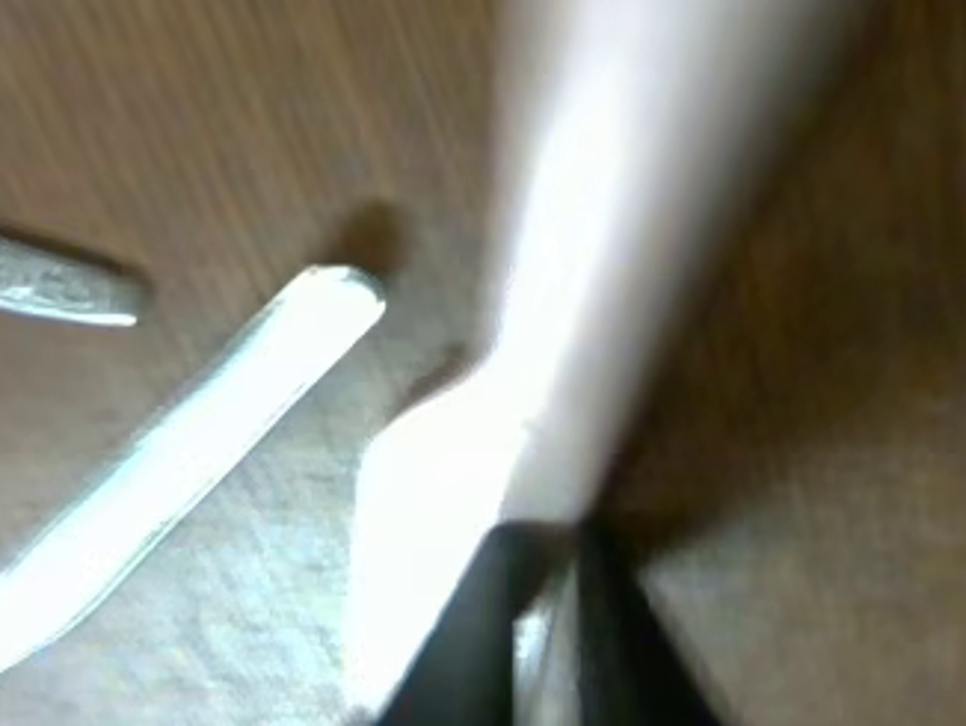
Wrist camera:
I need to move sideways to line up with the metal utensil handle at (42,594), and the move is 6 cm to the left.
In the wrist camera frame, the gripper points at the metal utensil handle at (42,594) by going down.
